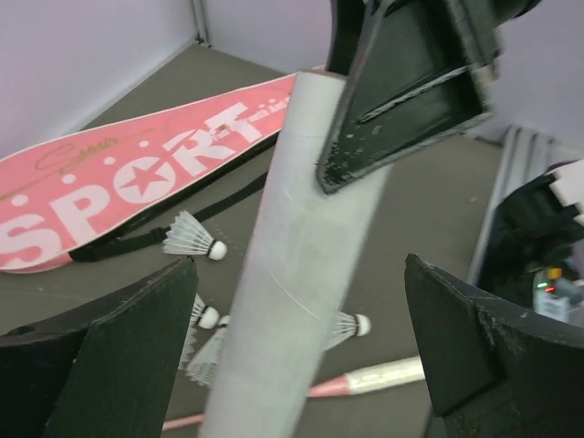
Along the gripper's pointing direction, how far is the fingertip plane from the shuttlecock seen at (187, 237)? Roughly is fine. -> 21 cm
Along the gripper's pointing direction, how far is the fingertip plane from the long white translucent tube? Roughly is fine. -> 3 cm
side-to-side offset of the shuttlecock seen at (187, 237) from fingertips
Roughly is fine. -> left: 15 cm
